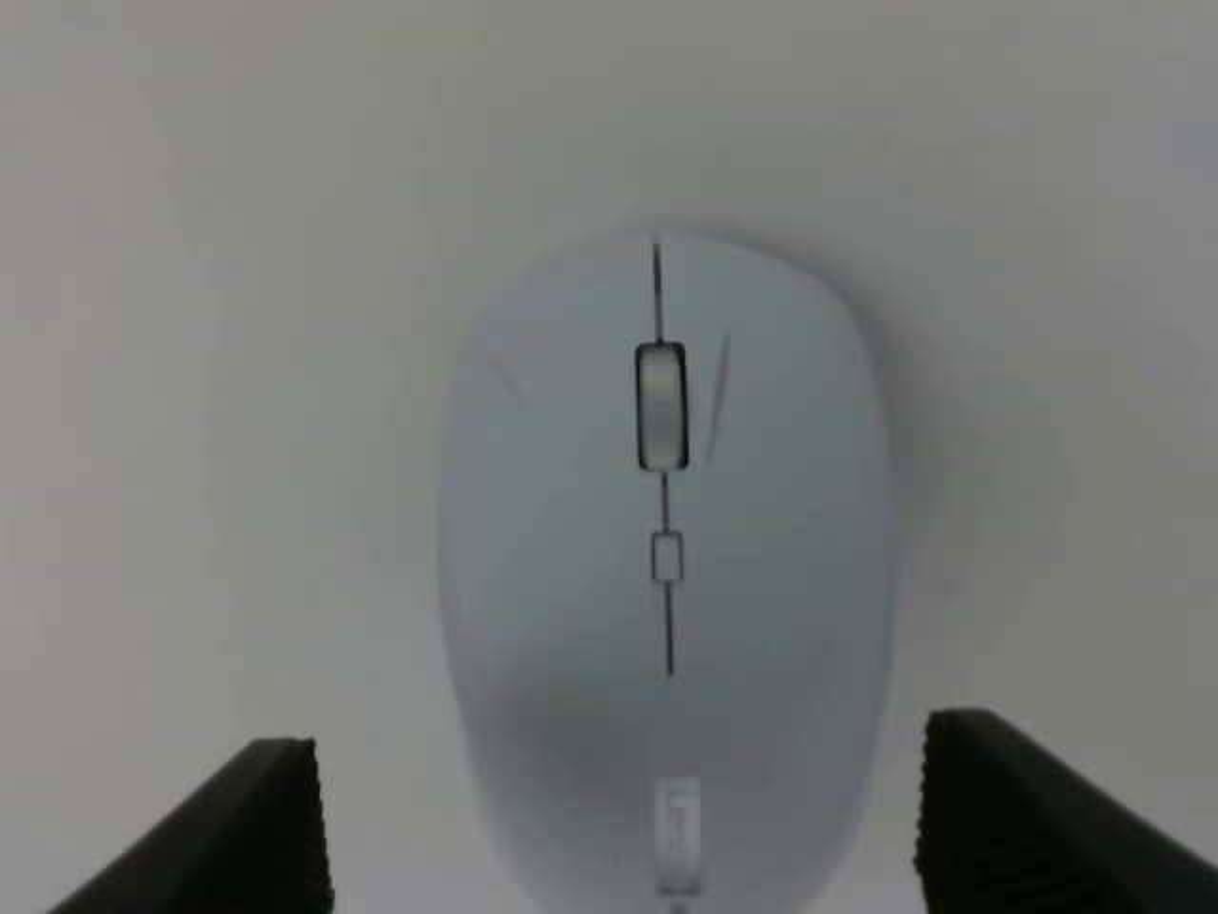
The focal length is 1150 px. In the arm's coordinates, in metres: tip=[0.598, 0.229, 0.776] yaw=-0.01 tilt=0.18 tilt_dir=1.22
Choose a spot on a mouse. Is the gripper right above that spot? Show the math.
Mouse: pixel (665, 572)
Going straight down, the gripper lands at: (639, 679)
Error right in the image ≈ 0.004 m
Error up in the image ≈ 0.013 m
Image right, in the arm's axes = (cos(yaw), sin(yaw)) = (cos(-0.01), sin(-0.01)) = (1.000, -0.010)
Image up, in the arm's axes = (-sin(yaw), cos(yaw)) = (0.010, 1.000)
Move = error right × image right + error up × image up = 0.004 × (1.000, -0.010) + 0.013 × (0.010, 1.000) = (0.004, 0.013) m
New position = tip + move = (0.598, 0.229) + (0.004, 0.013) = (0.602, 0.242) m
Distance to move = √(0.004² + 0.013²) = 0.014 m
Lined up (within 0.02 m)? 0.014 < 0.02, so yes
